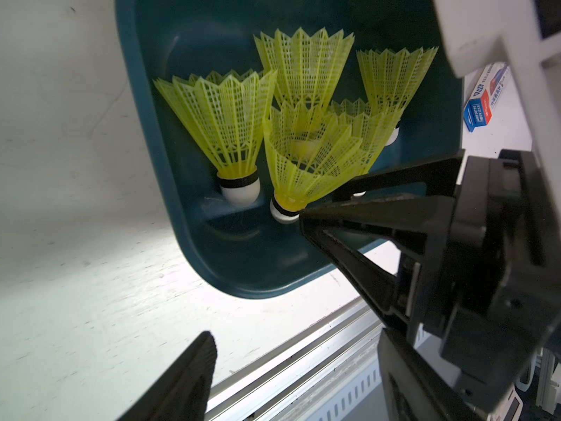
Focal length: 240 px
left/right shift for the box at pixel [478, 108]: right: 25 centimeters
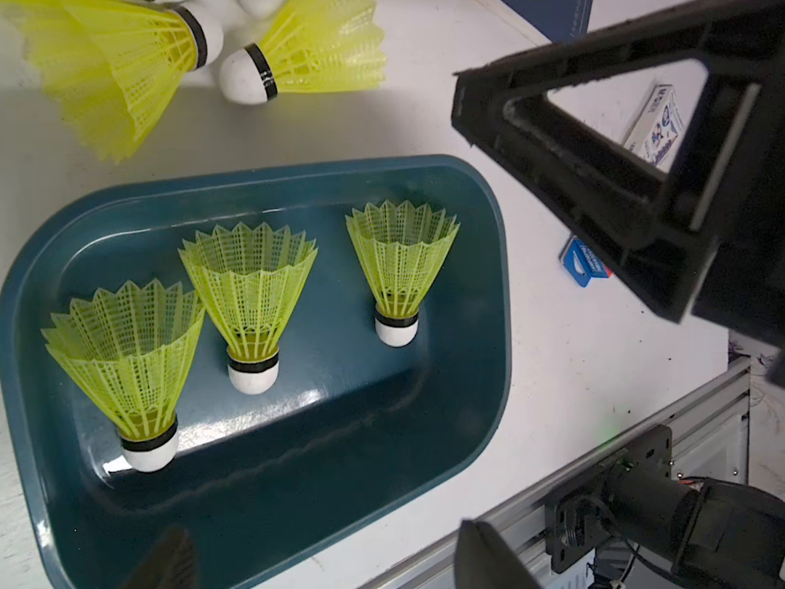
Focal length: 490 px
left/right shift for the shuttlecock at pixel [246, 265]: left: 4 centimeters
